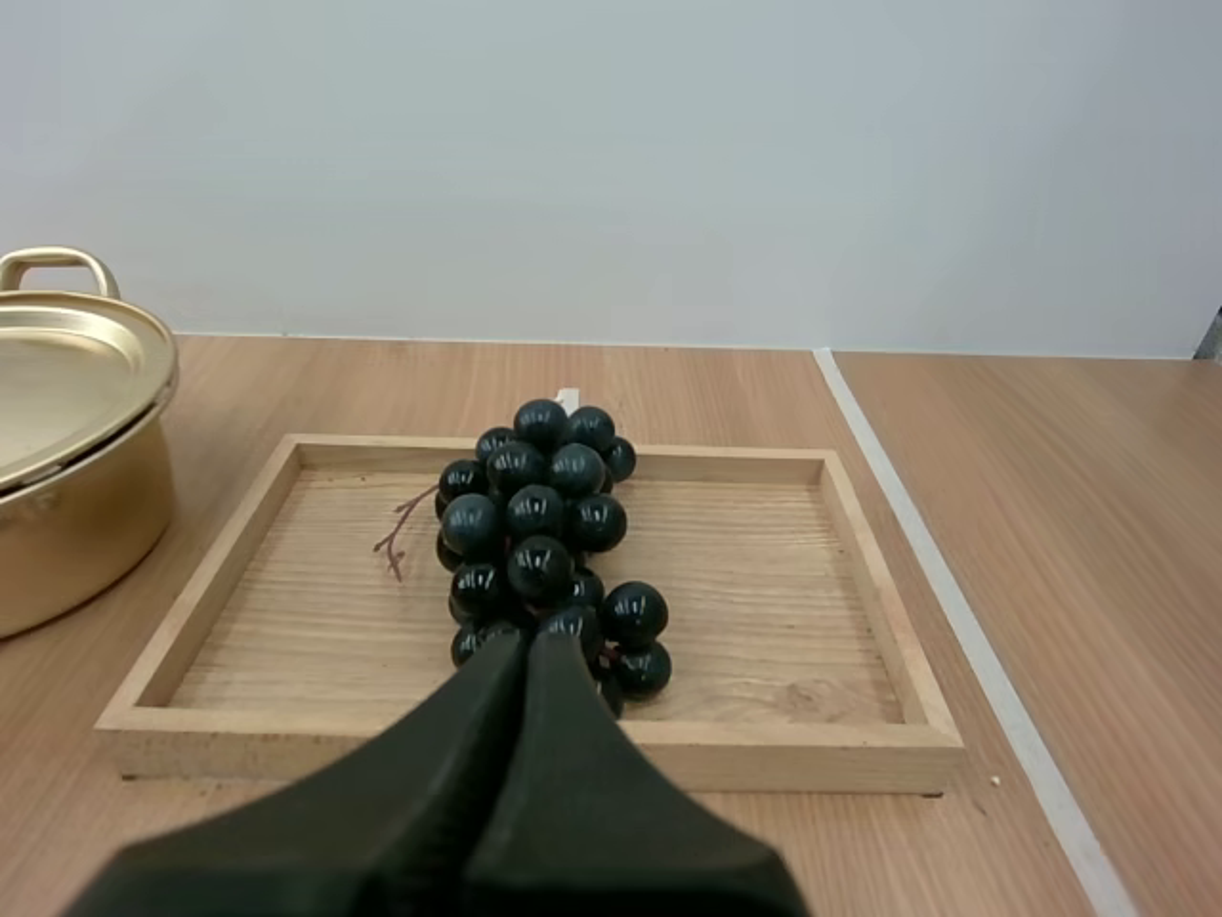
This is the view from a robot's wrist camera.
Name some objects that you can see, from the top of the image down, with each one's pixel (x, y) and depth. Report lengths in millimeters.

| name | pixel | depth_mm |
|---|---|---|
| gold metal pot | [86, 384] | 286 |
| black grape bunch | [524, 518] | 246 |
| wooden tray | [800, 665] | 266 |

